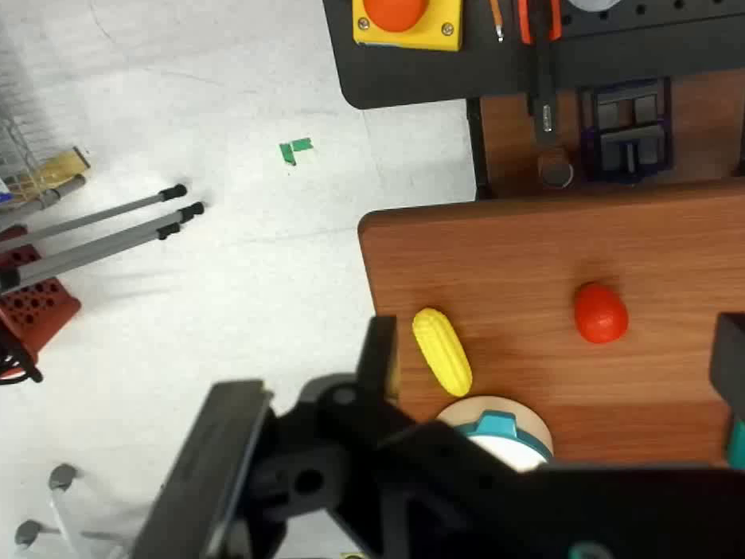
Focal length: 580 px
Operator: Camera-to-maize located at (443, 353) range? Round it.
Robot: Looks like 49 cm.
Operator: Any idea how wide the maize located at (443, 353) is? Round it.
Robot: My estimate is 3 cm.
Operator: Guess how far the bowl located at (529, 424) is from the lens. Round it.
Robot: Estimated at 52 cm.
